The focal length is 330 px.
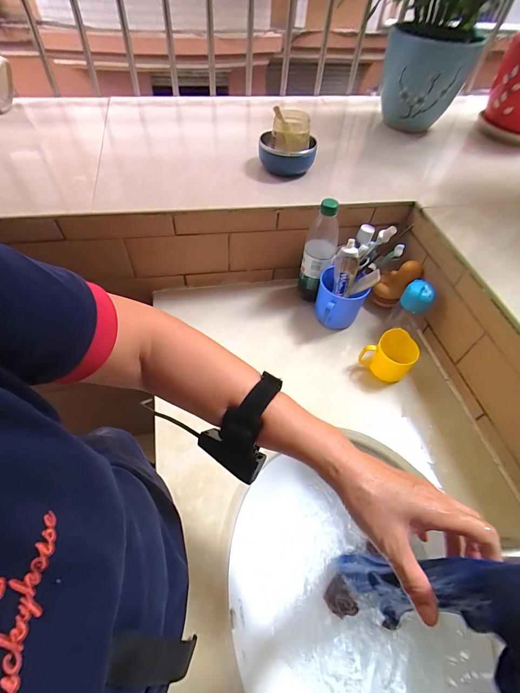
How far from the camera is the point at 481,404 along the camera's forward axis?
1.833 feet

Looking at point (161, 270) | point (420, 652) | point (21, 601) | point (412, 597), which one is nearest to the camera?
point (21, 601)

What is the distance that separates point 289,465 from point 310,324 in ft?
0.932

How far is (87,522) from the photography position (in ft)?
0.731

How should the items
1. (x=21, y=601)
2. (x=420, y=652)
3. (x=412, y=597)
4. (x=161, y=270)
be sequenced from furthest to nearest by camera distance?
1. (x=161, y=270)
2. (x=420, y=652)
3. (x=412, y=597)
4. (x=21, y=601)

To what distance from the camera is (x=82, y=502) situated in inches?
8.84

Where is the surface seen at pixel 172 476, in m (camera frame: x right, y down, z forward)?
(-0.135, 0.201, 0.511)

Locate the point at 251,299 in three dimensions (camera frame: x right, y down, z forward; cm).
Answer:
(-1.9, -10.4, 73.8)

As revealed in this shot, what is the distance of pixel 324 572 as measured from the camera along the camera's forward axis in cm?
56.2

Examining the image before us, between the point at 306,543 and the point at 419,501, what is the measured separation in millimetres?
380

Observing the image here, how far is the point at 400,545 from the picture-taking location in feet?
0.875

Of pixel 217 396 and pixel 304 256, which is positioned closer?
pixel 217 396

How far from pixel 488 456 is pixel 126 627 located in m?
0.565

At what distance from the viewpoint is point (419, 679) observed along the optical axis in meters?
0.470

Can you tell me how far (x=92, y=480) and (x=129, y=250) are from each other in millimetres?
509

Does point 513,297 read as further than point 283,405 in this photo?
Yes

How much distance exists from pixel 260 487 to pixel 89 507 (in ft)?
1.192

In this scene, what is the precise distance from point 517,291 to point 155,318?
1.713 feet

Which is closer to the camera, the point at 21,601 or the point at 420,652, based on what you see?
the point at 21,601

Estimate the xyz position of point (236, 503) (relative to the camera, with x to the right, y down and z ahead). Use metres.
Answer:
(-0.035, 0.237, 0.499)

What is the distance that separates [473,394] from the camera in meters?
0.571

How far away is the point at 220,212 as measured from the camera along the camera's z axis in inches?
23.75

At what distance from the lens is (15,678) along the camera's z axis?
0.553ft
